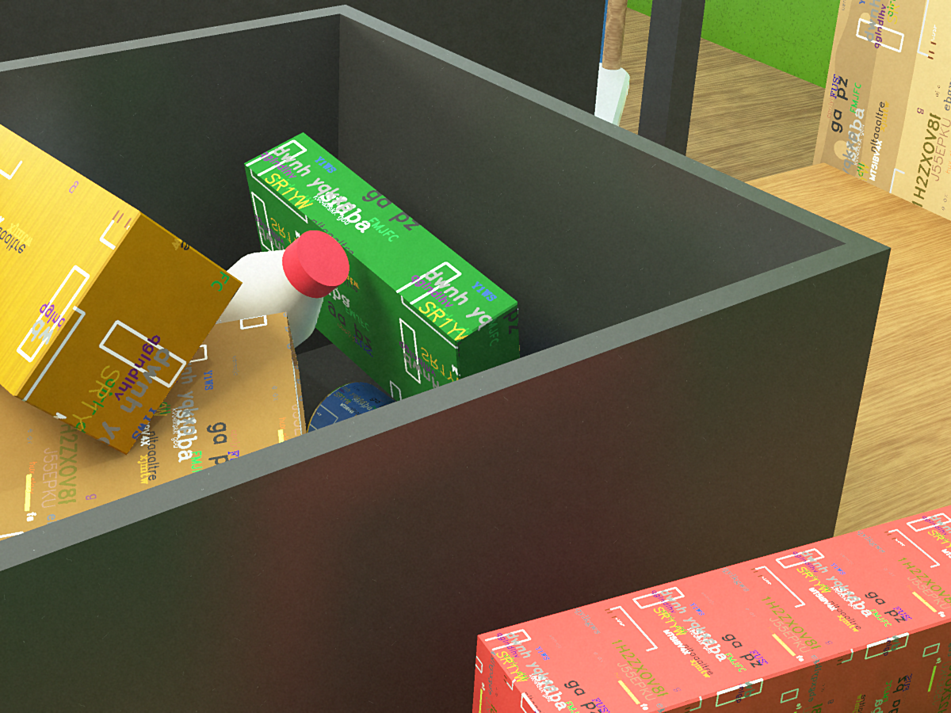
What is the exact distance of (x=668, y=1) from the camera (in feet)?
6.620

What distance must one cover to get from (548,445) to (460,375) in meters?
0.189

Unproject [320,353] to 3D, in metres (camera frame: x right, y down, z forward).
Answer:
(-0.099, -0.002, 0.994)

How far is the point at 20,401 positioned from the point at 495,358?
22.2 centimetres

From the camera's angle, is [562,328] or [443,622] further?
[562,328]

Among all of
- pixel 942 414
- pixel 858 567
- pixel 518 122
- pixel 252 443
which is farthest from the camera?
pixel 942 414

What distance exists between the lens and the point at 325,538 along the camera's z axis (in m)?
0.507

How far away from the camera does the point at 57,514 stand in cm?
64.5

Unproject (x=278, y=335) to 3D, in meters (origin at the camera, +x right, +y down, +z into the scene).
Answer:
(-0.090, -0.010, 0.713)

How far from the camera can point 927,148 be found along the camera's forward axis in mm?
1249

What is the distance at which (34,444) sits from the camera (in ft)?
2.216

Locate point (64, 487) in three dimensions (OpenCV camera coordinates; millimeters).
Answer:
(-173, 55, 655)

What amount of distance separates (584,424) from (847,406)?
0.169m

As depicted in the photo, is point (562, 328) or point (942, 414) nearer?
point (562, 328)

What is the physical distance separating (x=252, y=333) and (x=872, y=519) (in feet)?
1.220

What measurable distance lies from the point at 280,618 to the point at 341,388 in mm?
350

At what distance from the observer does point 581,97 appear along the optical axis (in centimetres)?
159.9

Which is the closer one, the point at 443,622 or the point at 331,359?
the point at 443,622

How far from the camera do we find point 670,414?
0.601 meters

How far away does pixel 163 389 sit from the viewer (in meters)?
0.665

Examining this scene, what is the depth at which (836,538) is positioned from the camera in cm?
56.8

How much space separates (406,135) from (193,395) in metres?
0.256

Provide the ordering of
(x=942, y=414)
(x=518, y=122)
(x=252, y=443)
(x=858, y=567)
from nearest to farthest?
(x=858, y=567) < (x=252, y=443) < (x=518, y=122) < (x=942, y=414)
